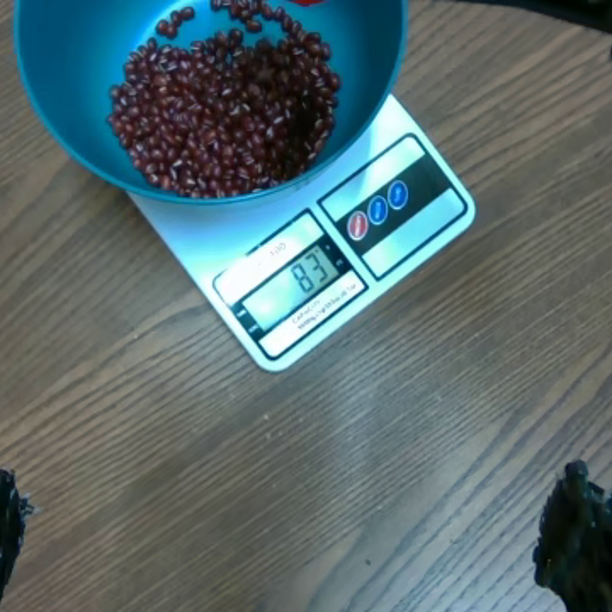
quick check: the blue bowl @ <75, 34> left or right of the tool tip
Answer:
It's left for the blue bowl @ <75, 34>.
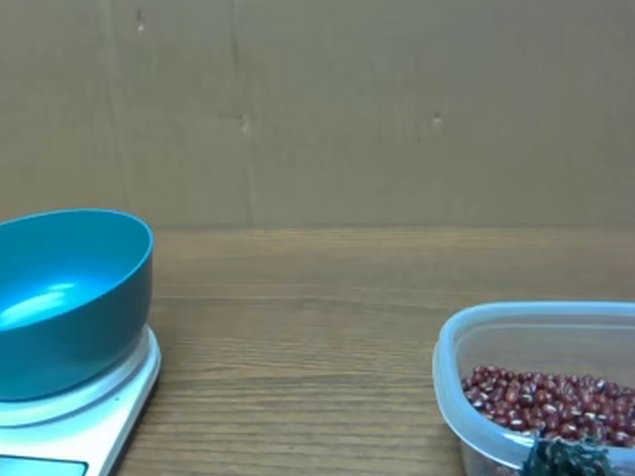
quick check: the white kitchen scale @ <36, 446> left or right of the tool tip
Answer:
It's left for the white kitchen scale @ <36, 446>.
